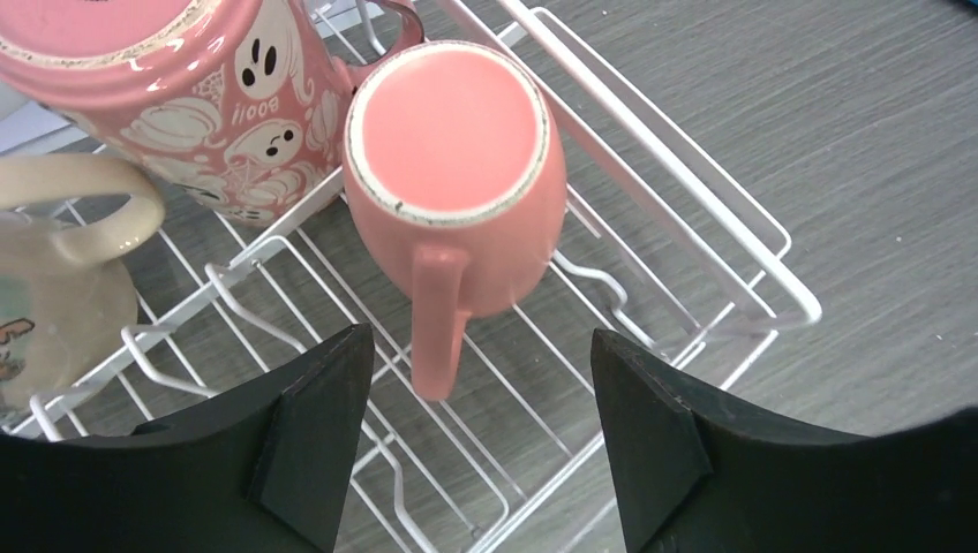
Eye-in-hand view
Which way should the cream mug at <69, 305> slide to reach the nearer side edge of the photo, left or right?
left

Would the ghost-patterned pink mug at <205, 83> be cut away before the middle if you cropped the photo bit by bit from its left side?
yes

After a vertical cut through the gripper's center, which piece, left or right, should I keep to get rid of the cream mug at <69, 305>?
right

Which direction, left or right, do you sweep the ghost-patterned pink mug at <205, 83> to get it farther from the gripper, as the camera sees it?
left

